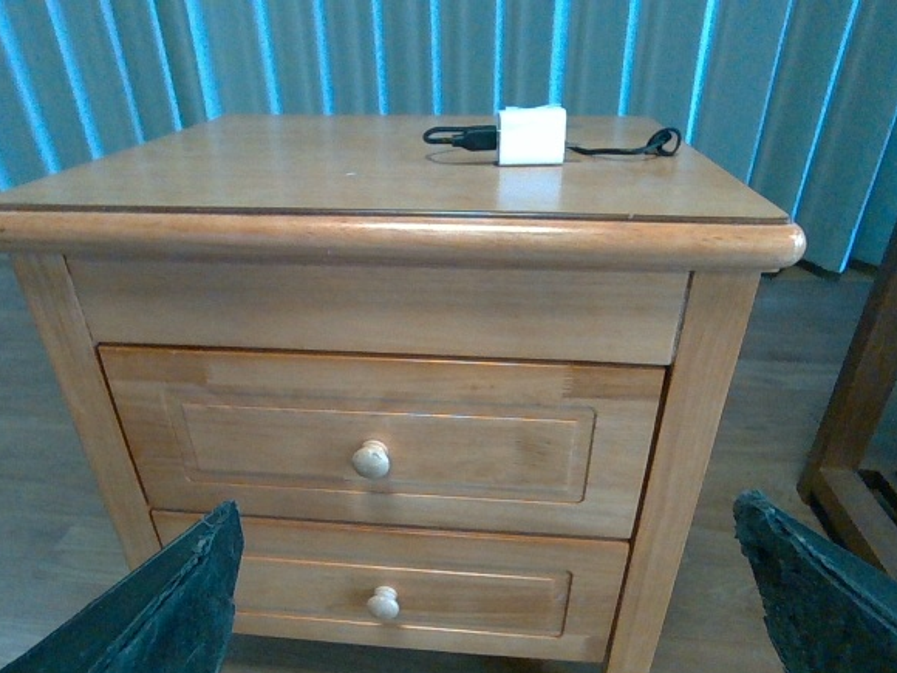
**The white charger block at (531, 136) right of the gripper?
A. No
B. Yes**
B

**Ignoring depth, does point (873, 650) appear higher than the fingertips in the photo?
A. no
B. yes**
A

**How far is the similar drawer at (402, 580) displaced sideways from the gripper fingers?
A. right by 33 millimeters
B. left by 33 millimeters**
B

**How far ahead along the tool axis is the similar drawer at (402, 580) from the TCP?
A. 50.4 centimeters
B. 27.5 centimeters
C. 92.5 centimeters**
B

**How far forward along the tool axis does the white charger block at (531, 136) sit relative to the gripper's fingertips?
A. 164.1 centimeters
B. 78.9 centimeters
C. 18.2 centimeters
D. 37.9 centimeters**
D

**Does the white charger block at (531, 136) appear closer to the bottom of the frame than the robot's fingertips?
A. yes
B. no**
B

